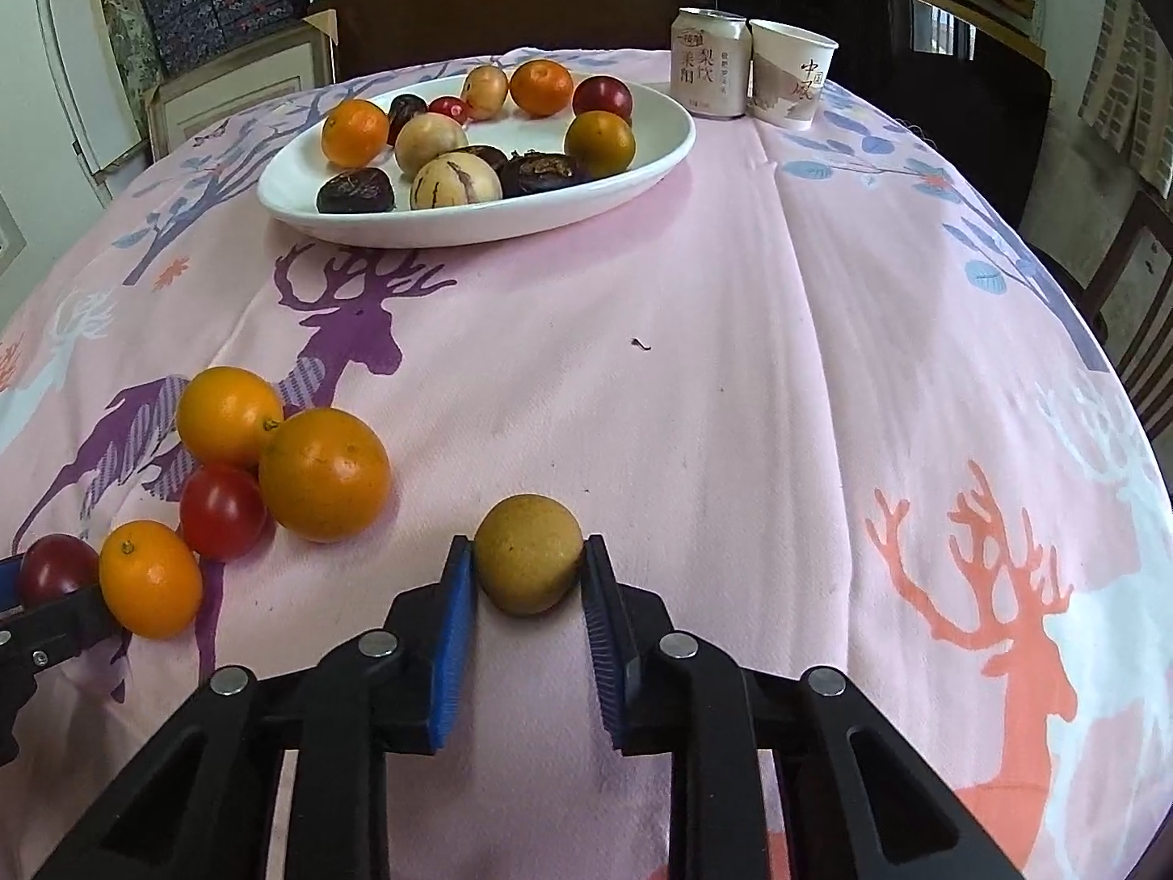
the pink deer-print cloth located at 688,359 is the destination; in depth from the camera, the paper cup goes closer
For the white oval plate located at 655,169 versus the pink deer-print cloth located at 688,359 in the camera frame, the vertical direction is up.
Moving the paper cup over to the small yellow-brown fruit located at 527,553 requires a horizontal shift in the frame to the left.
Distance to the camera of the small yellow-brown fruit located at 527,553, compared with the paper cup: closer.
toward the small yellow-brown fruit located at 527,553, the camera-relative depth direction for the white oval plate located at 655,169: closer
